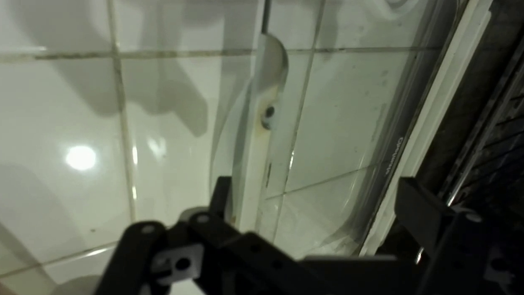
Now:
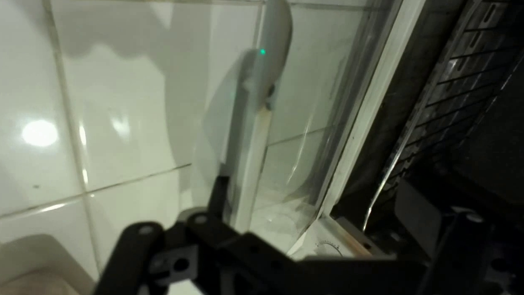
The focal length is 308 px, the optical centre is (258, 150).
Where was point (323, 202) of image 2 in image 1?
[365, 242]
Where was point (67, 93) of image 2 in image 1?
[127, 143]
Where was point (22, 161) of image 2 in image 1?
[83, 206]
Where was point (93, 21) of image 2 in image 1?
[155, 77]
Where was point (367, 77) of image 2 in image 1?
[415, 117]
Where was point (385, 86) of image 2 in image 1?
[435, 126]
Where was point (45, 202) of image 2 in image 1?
[99, 244]
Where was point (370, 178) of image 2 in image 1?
hidden
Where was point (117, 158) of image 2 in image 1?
[167, 201]
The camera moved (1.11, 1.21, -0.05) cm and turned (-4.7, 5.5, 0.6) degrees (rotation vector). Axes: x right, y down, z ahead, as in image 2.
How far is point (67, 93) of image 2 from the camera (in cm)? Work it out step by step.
In image 1: (127, 143)
Lens distortion: small
With the camera's turn undone = (127, 143) rotated by (4.7, -5.5, -0.6) degrees = (89, 118)
Disparity in y = 118 − 93 = 25 px
Pixels from centre = 118 − 150 = -32 px
Depth = (focal length × move down − pixels from centre × move ahead) / disparity = (308 × 1.21 − (-32) × (-0.05)) / 25 = (372.68 − 1.6) / 25 = 371.08 / 25 = 14.8 cm
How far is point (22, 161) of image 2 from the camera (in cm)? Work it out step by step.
In image 1: (83, 206)
Lens distortion: small
With the camera's turn undone = (83, 206) rotated by (4.7, -5.5, -0.6) degrees = (44, 185)
Disparity in y = 185 − 161 = 24 px
Pixels from centre = 185 − 150 = 35 px
Depth = (focal length × move down − pixels from centre × move ahead) / disparity = (308 × 1.21 − 35 × (-0.05)) / 24 = (372.68 − (-1.75)) / 24 = 374.43 / 24 = 15.6 cm
